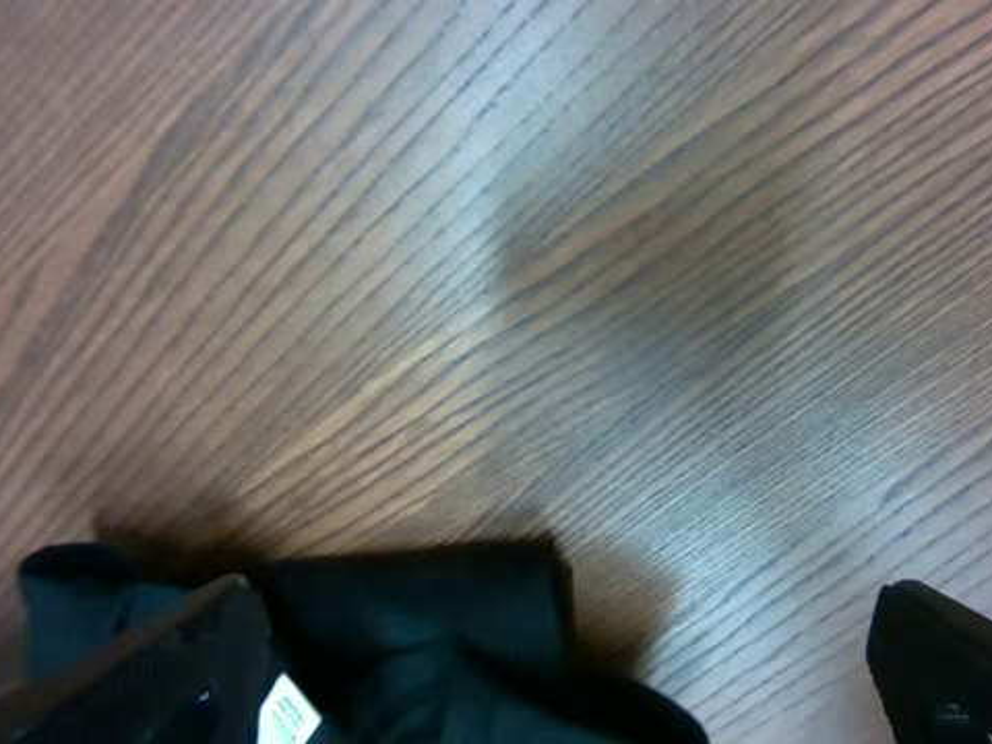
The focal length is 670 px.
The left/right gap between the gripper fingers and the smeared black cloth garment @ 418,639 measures 7 centimetres left.
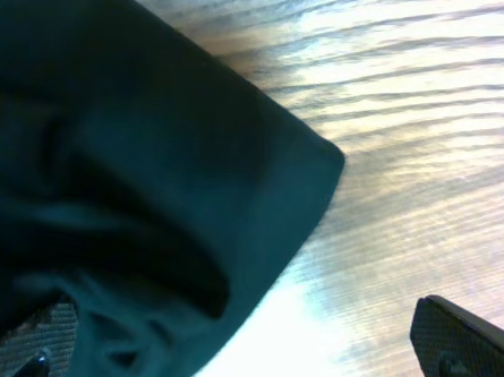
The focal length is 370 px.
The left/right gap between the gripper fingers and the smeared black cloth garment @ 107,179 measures 5 centimetres left.
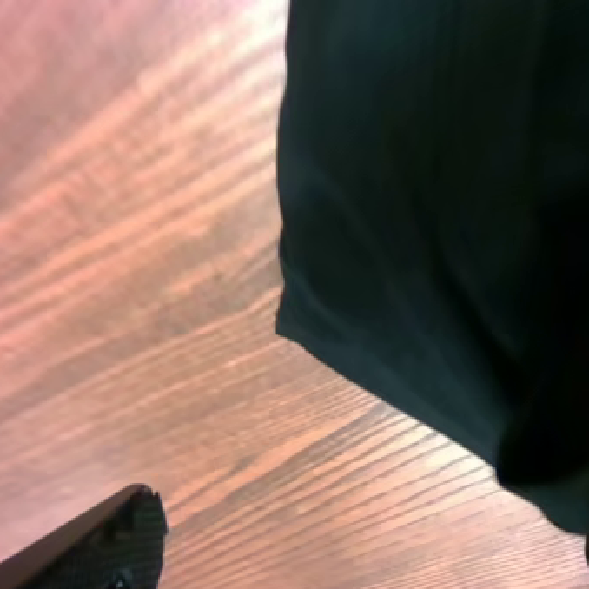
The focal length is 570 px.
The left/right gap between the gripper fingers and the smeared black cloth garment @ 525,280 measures 6 centimetres right.
